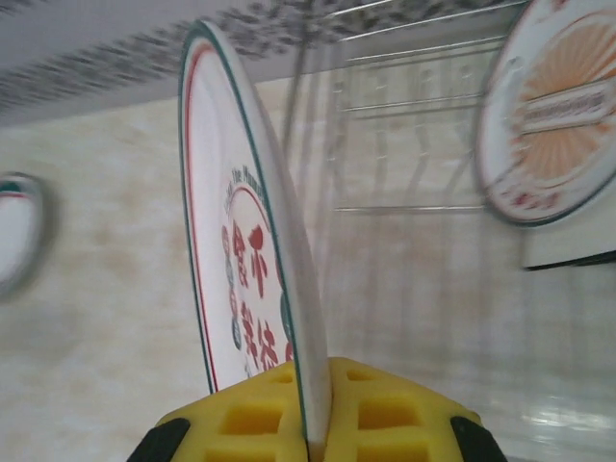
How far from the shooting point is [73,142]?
1.916 ft

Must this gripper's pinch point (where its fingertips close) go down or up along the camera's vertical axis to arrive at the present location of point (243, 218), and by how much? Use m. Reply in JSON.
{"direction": "up", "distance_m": 0.042}

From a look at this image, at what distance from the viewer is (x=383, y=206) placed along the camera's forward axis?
0.371 meters

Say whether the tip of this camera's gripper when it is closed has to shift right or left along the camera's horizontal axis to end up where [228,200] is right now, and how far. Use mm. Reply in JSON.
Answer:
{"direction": "left", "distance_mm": 34}

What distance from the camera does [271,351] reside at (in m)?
0.141

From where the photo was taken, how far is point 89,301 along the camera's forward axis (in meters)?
0.478

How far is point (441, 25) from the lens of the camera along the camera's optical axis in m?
0.364

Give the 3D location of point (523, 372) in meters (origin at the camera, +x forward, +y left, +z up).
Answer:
(0.291, -0.167, -0.107)

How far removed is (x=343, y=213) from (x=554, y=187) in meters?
0.186

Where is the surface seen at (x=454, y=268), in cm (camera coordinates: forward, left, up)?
(33.1, -12.9, -2.9)

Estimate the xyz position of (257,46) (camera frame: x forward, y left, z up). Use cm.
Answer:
(42.1, 5.7, 21.1)

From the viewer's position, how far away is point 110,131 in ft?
1.834

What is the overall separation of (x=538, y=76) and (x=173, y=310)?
41.1cm

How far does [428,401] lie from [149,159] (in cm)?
51.9

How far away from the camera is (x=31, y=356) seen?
48.9cm

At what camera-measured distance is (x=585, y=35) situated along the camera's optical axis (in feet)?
0.800

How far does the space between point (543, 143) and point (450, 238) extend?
105 millimetres

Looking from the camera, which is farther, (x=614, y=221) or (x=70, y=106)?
(x=70, y=106)

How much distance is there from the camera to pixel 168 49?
1.451 ft

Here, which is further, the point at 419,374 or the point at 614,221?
the point at 419,374

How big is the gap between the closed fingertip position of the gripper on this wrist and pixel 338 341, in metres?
0.266

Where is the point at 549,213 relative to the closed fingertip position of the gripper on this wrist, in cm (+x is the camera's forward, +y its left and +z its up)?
(15.4, -15.8, 5.0)

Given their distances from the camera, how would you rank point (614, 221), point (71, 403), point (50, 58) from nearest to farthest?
point (614, 221) < point (71, 403) < point (50, 58)

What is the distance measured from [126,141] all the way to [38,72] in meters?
0.143

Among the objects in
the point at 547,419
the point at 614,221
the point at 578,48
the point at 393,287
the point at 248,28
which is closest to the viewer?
the point at 614,221

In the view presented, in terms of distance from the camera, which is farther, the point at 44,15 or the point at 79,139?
the point at 79,139

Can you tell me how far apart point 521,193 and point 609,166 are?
0.236 feet
